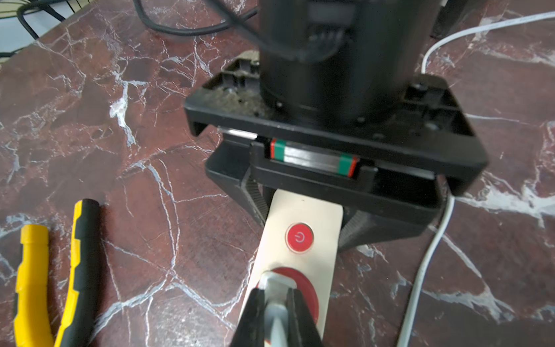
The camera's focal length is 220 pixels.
Input: What distance separates point (137, 237) from the camera?
a: 182 mm b: 258 mm c: 367 mm
Output: a
Input: Which one is closer up, point (355, 145) or point (464, 266)?
a: point (355, 145) b: point (464, 266)
Output: a
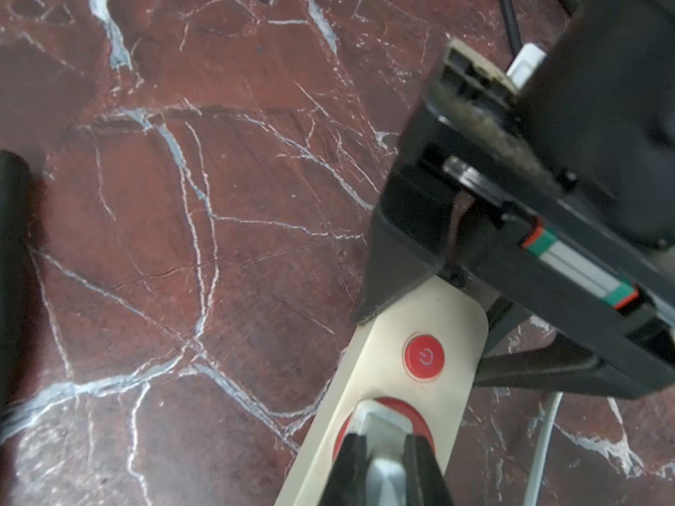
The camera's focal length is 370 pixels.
Input: What distance separates point (146, 478) from the camera?
a: 569 mm b: 288 mm c: 74 mm d: 146 mm
Output: d
Input: Which one is closer up, point (132, 161) or point (498, 180)?
a: point (132, 161) b: point (498, 180)
Output: b
